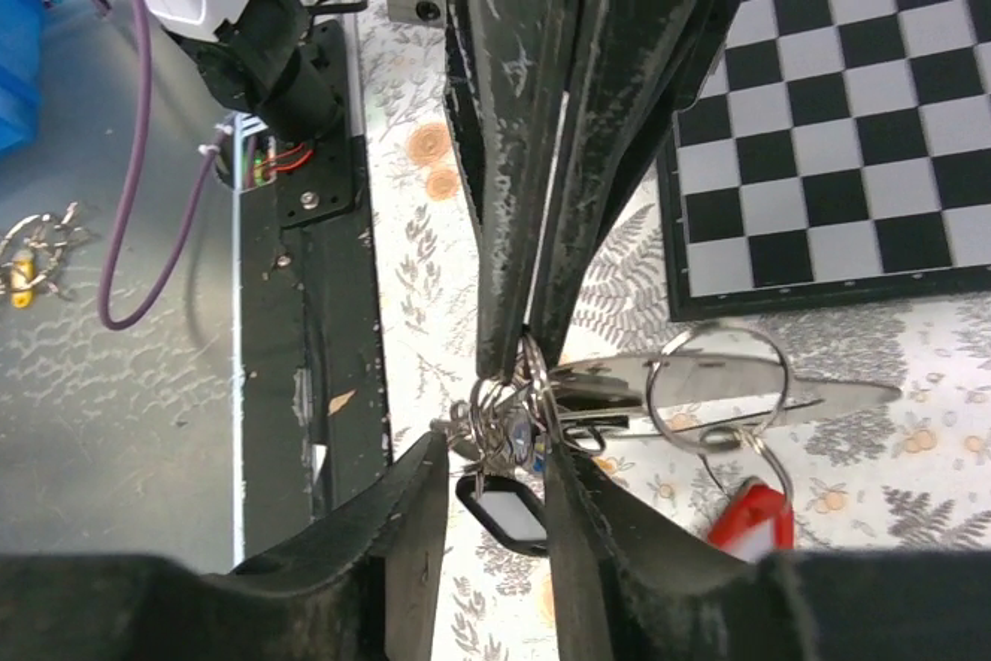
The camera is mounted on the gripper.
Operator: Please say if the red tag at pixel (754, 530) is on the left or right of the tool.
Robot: Right!
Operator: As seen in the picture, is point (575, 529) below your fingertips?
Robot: Yes.
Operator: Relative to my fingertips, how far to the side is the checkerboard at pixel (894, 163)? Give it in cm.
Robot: It comes to 24.0 centimeters right.
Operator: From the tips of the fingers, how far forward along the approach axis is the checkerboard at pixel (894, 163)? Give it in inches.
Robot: Estimated 10.2 inches.
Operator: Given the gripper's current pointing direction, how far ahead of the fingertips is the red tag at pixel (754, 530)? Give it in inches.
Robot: 3.2 inches from the fingertips.
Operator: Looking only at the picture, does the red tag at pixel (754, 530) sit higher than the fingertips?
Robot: No.
